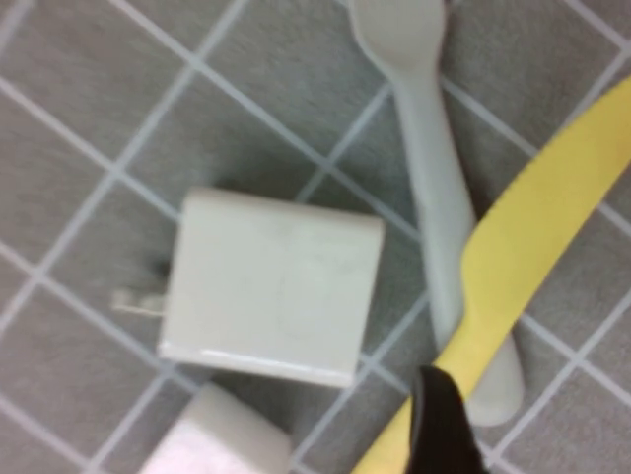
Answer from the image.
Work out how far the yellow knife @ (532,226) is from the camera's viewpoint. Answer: It's 18.1 centimeters away.
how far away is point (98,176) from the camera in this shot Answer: 18.6 centimeters, roughly.
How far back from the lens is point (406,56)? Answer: About 18.2 centimeters.
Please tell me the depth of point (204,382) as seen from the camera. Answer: Roughly 19.5 centimeters from the viewpoint.
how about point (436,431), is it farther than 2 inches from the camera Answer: Yes.
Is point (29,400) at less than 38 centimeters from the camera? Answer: Yes.
